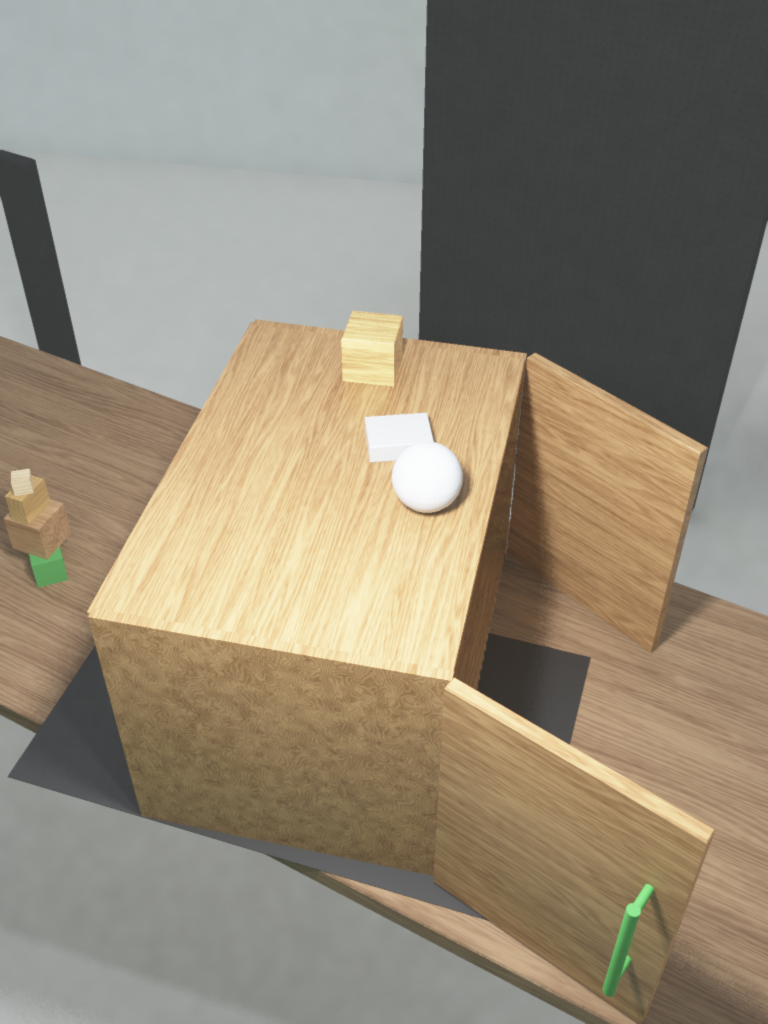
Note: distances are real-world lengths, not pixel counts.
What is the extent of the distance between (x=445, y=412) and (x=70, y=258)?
9.280ft

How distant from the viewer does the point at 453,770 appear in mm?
976

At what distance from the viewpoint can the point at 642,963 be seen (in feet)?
3.141

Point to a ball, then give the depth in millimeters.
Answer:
(427, 477), 1021 millimeters

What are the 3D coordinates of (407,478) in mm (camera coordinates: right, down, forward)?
(22, -31, 1027)

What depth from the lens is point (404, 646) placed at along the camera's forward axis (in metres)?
0.944

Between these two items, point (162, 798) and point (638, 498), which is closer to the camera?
point (162, 798)

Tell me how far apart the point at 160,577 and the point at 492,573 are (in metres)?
0.545

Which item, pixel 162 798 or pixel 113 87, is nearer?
pixel 162 798

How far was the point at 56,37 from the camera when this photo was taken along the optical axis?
155.44 inches

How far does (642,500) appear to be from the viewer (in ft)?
4.029

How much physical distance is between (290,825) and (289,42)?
10.849 ft

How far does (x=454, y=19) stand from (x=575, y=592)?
1394mm

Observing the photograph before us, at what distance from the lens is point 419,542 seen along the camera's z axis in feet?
3.402

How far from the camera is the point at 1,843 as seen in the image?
6.891 feet

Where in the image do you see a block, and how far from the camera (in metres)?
(28, 502), 1.366 metres

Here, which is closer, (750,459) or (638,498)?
(638,498)

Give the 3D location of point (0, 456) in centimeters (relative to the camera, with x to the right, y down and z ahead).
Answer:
(-55.6, -8.1, 162.0)

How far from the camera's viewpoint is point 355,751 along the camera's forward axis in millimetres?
1014
